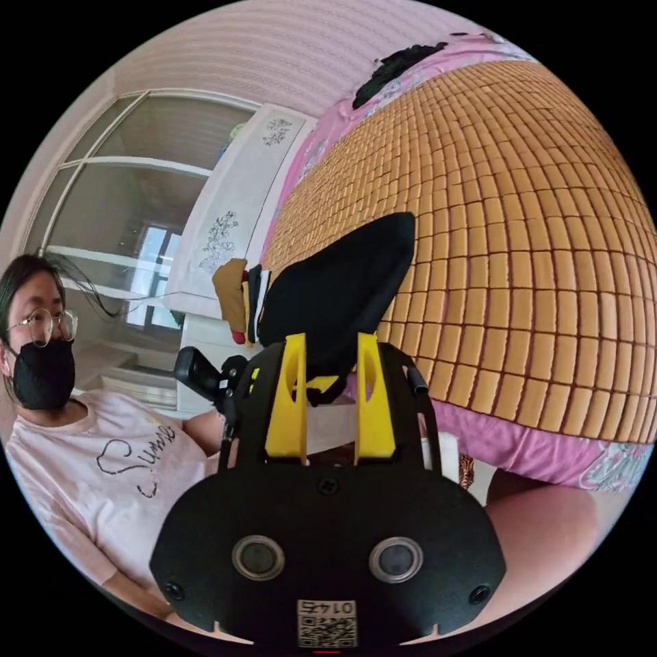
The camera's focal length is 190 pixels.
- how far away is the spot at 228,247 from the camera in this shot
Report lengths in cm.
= 107.3
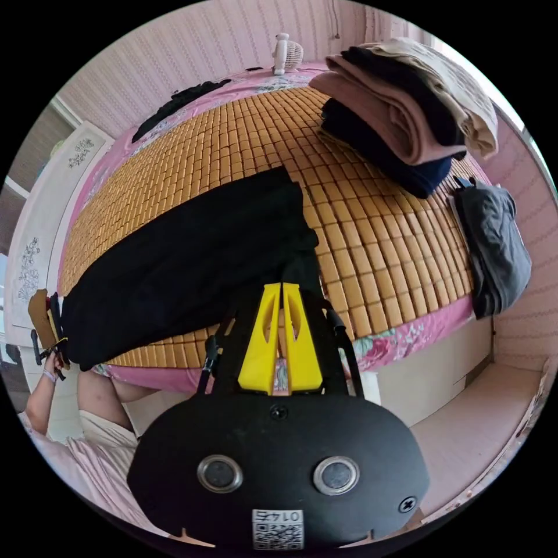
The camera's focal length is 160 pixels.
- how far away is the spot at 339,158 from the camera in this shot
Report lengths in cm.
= 25.9
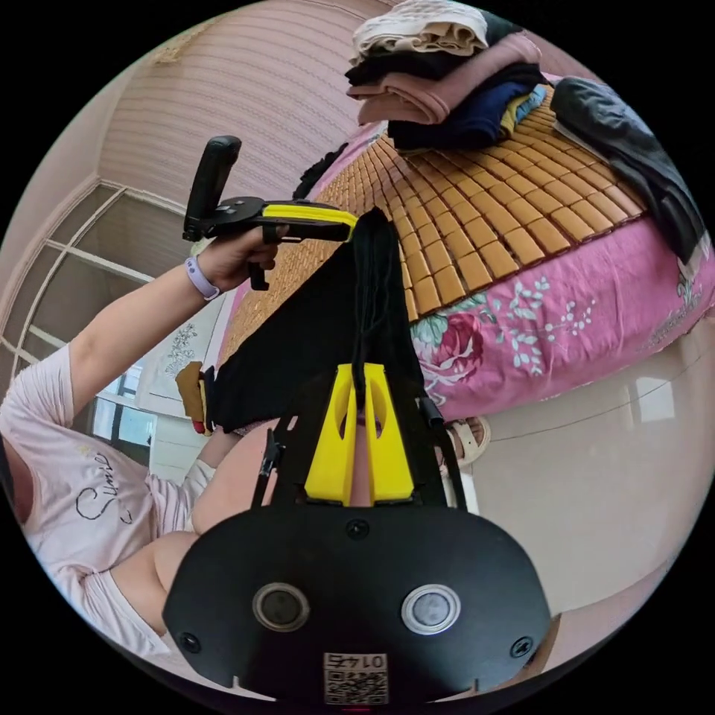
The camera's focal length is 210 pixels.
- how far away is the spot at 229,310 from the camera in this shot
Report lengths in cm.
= 153.5
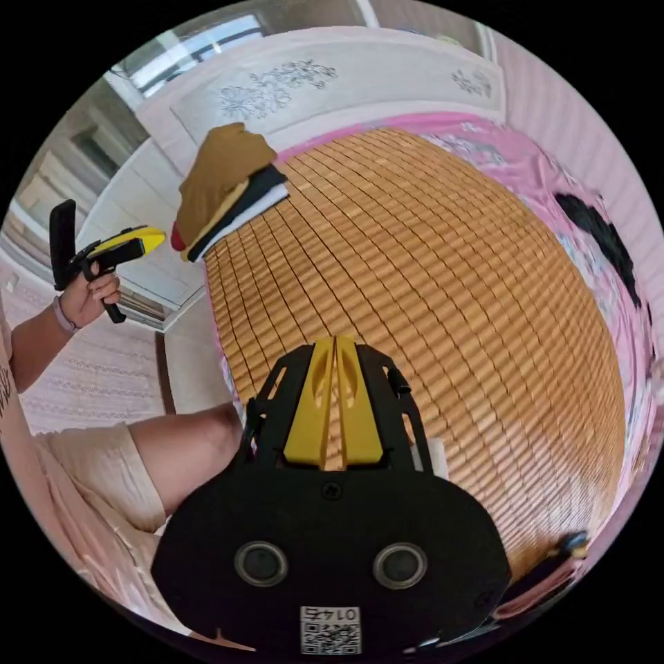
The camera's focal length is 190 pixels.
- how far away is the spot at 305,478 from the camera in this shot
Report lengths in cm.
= 4.7
